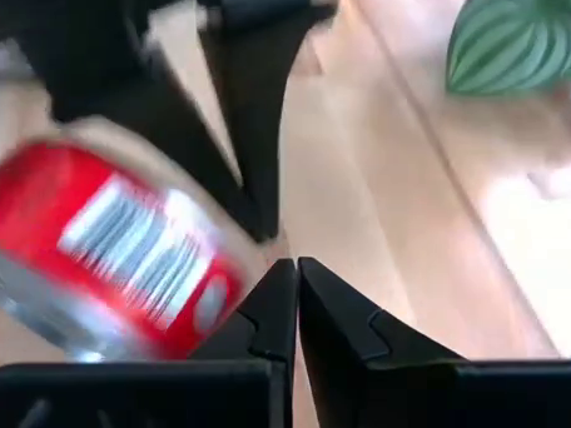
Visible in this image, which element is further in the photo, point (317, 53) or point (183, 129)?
point (317, 53)

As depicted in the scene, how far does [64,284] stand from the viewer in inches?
3.04

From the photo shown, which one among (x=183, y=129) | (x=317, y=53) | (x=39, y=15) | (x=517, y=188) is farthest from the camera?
(x=317, y=53)

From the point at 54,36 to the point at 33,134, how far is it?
5.45 inches

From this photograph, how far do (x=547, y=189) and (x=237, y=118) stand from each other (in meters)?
0.183

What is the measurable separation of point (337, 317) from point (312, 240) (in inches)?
4.37

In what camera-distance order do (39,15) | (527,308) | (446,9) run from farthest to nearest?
(446,9), (527,308), (39,15)

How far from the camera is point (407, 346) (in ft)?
0.210

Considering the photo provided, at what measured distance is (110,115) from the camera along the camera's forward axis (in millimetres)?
96

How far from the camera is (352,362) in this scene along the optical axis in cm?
6.4

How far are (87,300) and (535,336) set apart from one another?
17.3 cm

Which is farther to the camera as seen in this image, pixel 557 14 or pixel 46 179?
pixel 557 14

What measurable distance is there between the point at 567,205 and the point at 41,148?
9.22 inches

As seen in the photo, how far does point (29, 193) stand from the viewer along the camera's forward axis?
81mm

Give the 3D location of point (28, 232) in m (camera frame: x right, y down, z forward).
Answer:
(-0.051, 0.004, 0.077)

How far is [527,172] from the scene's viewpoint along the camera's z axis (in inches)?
8.82

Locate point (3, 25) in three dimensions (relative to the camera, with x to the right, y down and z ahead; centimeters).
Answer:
(-6.0, -4.0, 8.2)

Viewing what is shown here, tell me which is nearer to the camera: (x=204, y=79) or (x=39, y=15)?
(x=39, y=15)

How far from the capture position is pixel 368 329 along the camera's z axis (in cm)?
6.9

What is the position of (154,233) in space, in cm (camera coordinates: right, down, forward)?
(-2.9, 0.4, 9.0)

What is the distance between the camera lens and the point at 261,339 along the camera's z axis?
0.211ft

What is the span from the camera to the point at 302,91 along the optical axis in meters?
0.240

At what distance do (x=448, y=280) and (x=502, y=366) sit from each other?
0.153 meters
